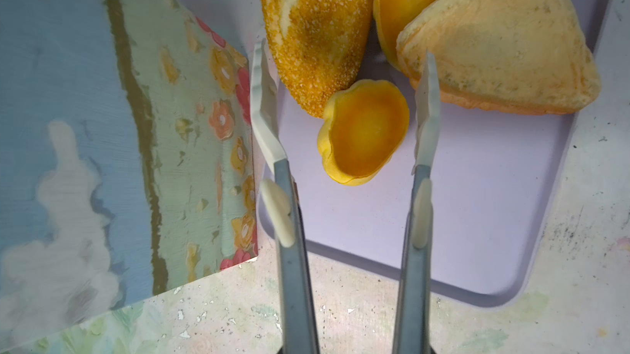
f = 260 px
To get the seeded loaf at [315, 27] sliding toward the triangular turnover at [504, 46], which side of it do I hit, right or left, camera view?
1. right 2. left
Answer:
2.
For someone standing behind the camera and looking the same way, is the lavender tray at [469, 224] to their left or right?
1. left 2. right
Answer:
2.
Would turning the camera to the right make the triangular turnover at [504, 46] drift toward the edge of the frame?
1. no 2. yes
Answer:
1.
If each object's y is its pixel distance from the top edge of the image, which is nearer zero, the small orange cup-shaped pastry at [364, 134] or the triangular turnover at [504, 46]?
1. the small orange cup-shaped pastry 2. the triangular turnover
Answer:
2.
